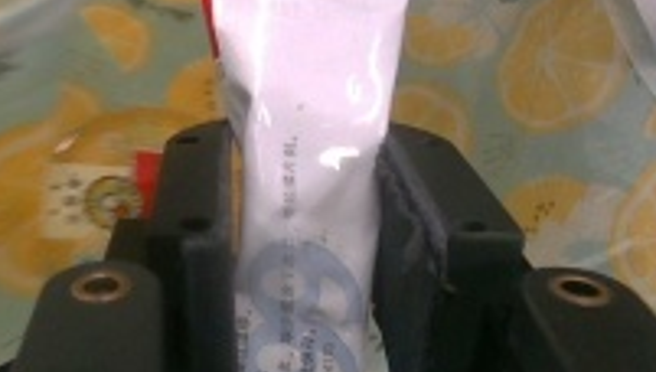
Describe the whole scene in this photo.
A dark two-jawed gripper is seen from above with a glossy white item, printed with small dark characters and a blue-grey design, between its jaws. Beneath it is a pale blue-green surface patterned with orange and yellow citrus slices. Part of a red object and a small pale patch with a round design are visible to the left.
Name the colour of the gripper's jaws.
Black or dark grey.
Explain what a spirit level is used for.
A spirit level is used to check whether a surface is perfectly horizontal or vertical.
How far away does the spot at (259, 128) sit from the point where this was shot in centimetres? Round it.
10 cm
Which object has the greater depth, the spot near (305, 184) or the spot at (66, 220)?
The spot at (66, 220)
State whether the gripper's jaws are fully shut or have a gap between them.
The jaws are partly open, with a white package between them.
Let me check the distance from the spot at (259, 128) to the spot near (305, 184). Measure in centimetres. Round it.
1 cm
